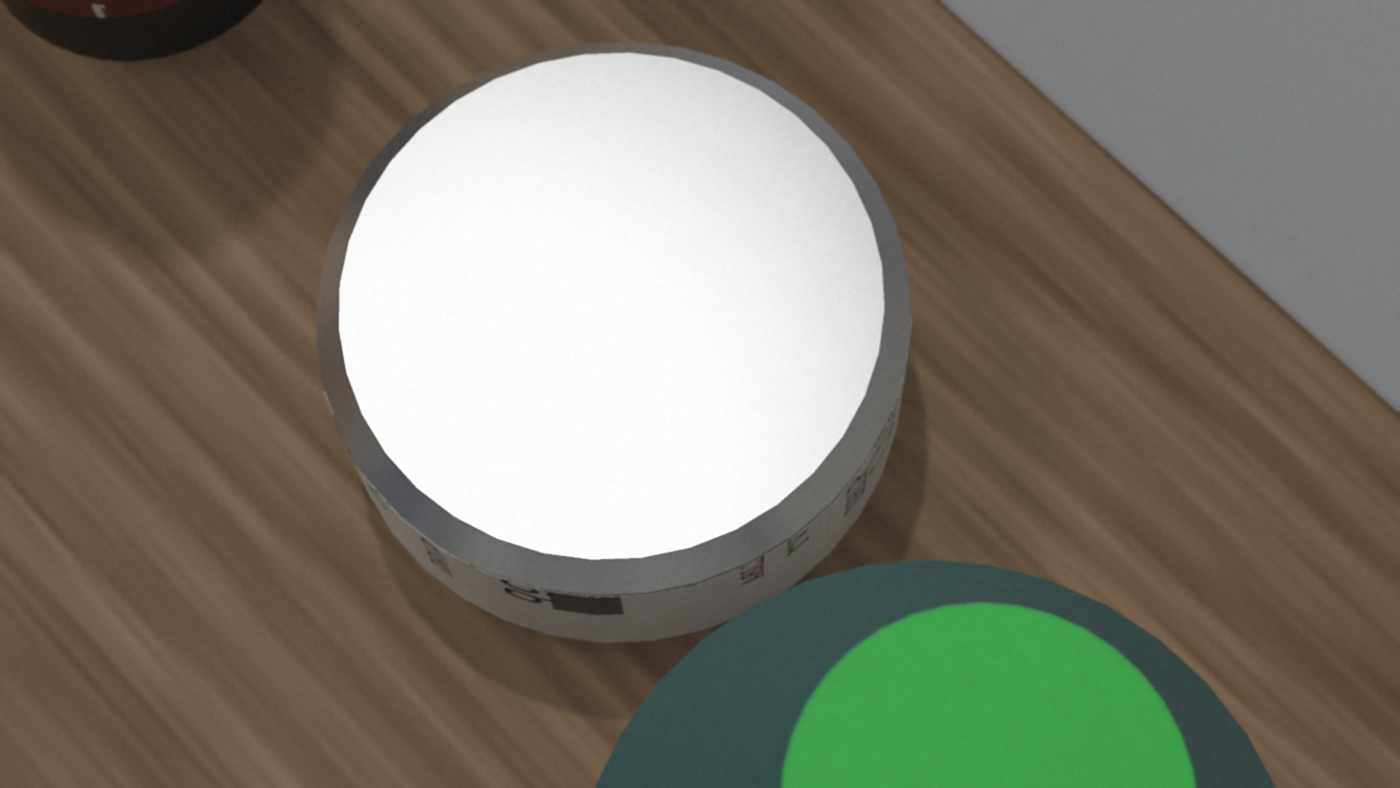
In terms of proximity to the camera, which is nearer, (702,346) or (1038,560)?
(702,346)

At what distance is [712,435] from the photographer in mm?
346

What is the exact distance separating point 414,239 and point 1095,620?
0.151 m

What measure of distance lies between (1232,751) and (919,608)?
0.106 ft

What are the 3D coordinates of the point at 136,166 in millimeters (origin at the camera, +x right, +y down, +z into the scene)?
(-90, -36, 401)

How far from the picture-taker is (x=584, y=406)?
1.140 ft

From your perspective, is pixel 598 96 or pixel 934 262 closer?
pixel 598 96

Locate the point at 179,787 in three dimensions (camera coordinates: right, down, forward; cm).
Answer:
(-7.6, 5.8, 36.6)

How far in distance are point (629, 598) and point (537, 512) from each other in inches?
0.69

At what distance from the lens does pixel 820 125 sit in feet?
1.195

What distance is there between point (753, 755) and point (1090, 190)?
0.661ft

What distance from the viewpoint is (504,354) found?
351mm

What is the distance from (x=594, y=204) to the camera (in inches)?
14.10

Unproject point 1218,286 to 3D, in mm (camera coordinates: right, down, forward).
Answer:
(81, -17, 389)

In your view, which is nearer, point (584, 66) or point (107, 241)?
point (584, 66)

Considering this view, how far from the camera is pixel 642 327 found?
1.153ft

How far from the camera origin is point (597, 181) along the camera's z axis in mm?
359

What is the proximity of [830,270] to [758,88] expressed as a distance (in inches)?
1.20

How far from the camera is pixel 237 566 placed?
0.377 m

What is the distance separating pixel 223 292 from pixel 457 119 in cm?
5.5

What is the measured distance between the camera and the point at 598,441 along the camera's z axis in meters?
0.346
